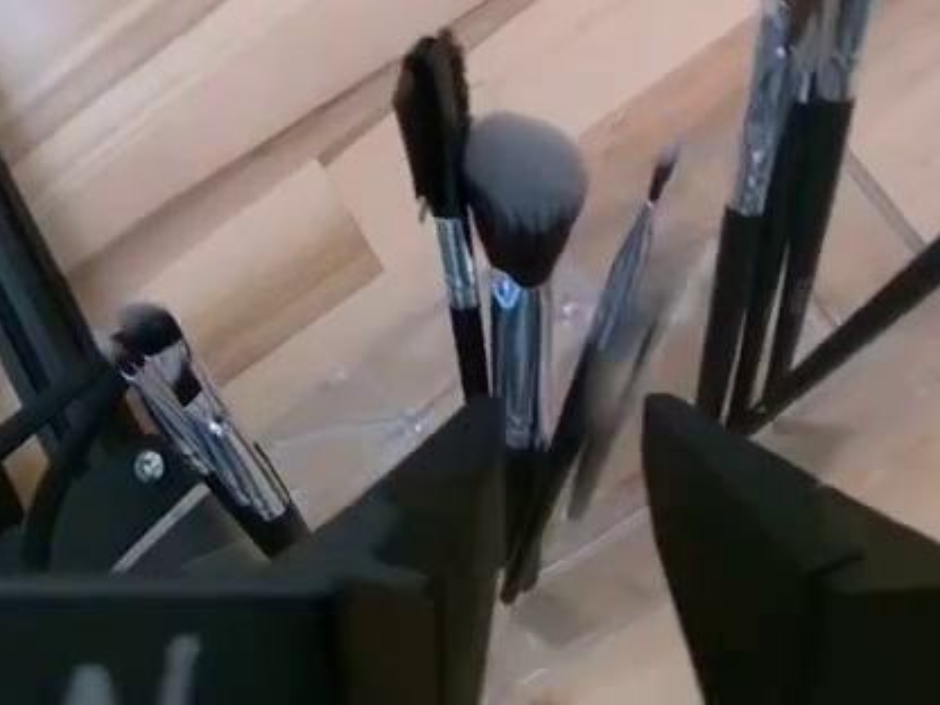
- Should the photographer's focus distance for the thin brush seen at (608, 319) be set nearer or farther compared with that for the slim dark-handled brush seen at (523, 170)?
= farther
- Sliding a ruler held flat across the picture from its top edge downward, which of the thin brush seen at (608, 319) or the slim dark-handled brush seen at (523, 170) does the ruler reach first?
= the slim dark-handled brush
